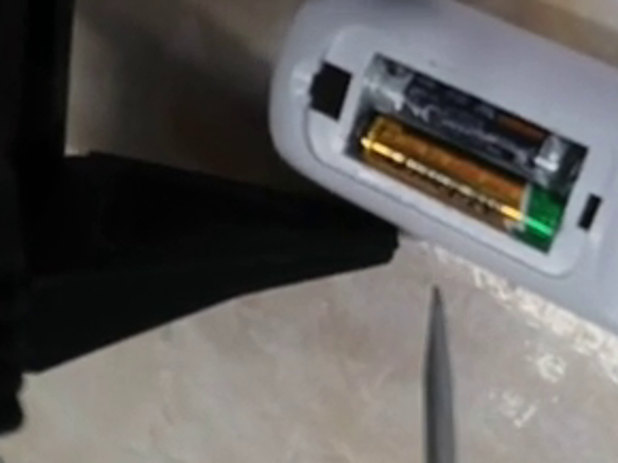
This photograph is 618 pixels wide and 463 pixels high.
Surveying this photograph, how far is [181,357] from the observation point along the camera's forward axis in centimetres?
27.2

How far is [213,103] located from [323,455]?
8.6cm

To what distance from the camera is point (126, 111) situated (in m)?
0.27

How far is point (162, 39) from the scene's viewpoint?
0.25m

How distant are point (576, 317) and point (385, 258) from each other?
0.133ft

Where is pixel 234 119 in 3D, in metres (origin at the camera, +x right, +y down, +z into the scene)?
(-0.017, -0.025, 0.248)

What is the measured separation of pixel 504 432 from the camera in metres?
0.23

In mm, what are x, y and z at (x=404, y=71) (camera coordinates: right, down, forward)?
(18, -30, 200)

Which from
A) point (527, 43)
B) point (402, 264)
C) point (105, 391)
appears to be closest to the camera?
point (527, 43)

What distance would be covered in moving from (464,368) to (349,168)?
5.1 centimetres

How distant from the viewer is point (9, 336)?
0.11 metres

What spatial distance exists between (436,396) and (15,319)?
5.7 centimetres

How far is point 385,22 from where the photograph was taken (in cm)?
20.2

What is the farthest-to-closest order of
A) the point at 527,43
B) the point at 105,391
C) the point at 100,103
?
1. the point at 105,391
2. the point at 100,103
3. the point at 527,43

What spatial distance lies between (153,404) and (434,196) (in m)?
0.11

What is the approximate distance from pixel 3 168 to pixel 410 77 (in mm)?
102

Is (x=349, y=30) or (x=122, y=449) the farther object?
(x=122, y=449)

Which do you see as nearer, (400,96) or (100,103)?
(400,96)

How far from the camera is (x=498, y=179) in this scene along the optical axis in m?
0.19

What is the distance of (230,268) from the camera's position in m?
0.20

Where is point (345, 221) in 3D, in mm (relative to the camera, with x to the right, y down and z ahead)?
(7, -2, 218)

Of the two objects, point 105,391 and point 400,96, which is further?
point 105,391

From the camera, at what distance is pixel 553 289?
0.19 meters
